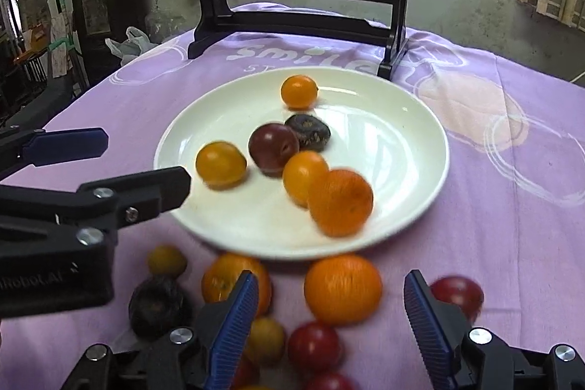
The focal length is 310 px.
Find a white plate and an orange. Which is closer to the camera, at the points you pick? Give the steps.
White plate: at (387, 136), depth ≈ 29.2 cm
Orange: at (343, 287), depth ≈ 15.9 cm
Depths: 15.9 < 29.2
Closer: orange
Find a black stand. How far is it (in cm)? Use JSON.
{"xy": [221, 22], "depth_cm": 47.9}
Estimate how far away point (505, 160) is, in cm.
28.0
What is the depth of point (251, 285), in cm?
11.2
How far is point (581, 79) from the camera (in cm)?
72.2
